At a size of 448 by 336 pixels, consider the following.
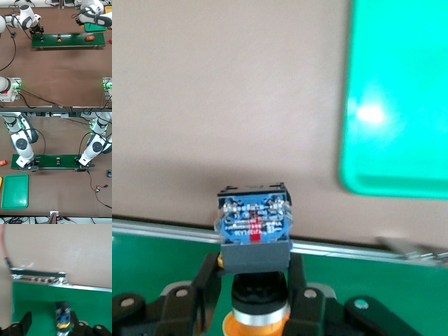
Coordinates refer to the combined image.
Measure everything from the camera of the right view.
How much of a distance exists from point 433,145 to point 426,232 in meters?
0.105

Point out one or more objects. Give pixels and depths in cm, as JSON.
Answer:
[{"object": "yellow-capped button", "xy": [255, 235], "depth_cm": 13.6}]

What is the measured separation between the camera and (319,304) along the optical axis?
0.111 meters

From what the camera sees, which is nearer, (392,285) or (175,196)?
(392,285)

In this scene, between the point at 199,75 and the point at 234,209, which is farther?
the point at 199,75

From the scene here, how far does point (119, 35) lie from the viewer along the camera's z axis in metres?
0.316

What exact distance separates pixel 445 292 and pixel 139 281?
0.978 ft

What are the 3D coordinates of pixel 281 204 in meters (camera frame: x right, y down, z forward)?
(0.001, 0.017, 0.141)

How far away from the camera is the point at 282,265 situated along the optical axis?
0.455 feet

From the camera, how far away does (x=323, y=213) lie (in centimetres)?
34.9

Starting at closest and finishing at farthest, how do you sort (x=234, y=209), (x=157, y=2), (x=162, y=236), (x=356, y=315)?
(x=356, y=315)
(x=234, y=209)
(x=162, y=236)
(x=157, y=2)

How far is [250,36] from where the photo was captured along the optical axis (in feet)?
1.056

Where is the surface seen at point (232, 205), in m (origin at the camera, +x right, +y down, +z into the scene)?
(-0.023, 0.018, 0.141)

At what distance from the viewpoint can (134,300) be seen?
11.0 cm

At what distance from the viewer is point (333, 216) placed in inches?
13.77

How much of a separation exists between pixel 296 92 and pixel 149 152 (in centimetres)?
18.2

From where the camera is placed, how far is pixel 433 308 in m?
0.292

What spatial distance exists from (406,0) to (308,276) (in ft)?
1.036
